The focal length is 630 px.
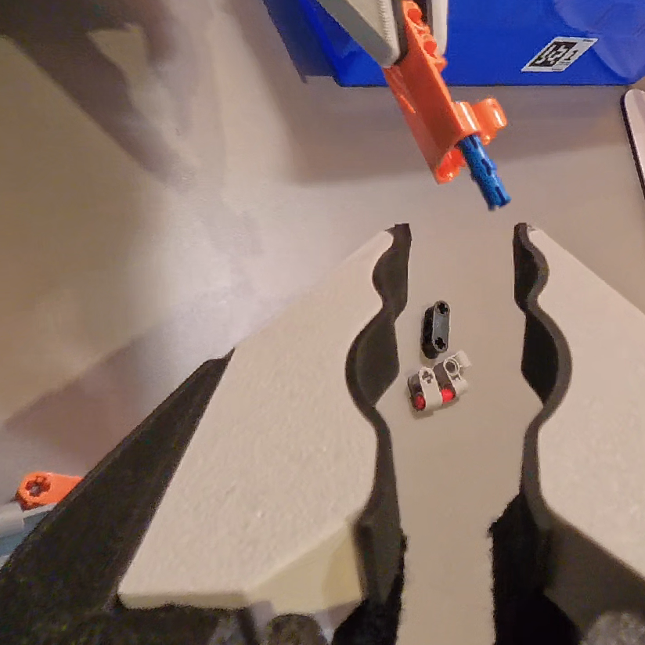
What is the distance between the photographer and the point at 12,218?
0.208 m

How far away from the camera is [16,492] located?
0.181m

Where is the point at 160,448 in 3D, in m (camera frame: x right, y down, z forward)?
(-0.018, 0.015, 0.085)

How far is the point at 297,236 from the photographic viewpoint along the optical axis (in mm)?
247

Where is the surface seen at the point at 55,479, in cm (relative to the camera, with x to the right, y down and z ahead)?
(-6.2, 3.8, 17.8)

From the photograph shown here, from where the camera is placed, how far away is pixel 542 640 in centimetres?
21.7

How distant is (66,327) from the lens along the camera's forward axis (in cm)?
20.2

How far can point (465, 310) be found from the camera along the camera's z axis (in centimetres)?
26.6

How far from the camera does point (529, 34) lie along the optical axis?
0.948 feet

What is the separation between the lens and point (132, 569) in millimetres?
72

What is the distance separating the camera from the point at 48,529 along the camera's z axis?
3.07 inches
